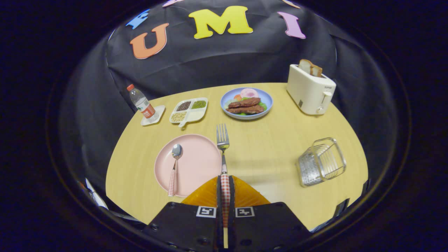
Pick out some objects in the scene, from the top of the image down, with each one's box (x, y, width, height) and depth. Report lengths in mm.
bread slice: [298, 59, 15, 16], 291 mm
white toaster: [287, 64, 49, 51], 283 mm
plastic bottle: [127, 84, 32, 38], 347 mm
blue plate: [220, 88, 53, 32], 444 mm
grilled meat: [229, 97, 32, 11], 396 mm
white divided tray: [169, 98, 39, 29], 436 mm
white coaster: [141, 105, 24, 21], 511 mm
grilled meat: [226, 105, 38, 9], 372 mm
pink plate: [154, 134, 68, 63], 298 mm
spoon with checkered handle: [168, 144, 15, 53], 319 mm

